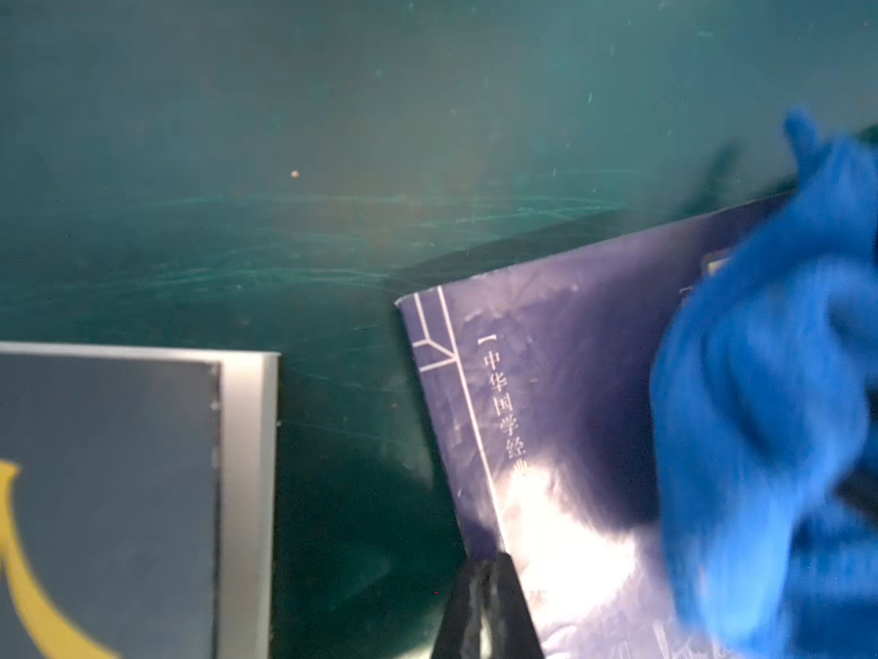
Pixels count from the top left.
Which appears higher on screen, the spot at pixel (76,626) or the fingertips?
The fingertips
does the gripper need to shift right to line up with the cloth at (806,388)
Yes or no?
Yes
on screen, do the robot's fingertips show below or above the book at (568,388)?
Below
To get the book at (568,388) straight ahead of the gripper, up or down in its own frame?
up
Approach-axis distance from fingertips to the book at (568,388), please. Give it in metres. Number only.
0.018
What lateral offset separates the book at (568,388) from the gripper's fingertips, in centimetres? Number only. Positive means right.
2.0
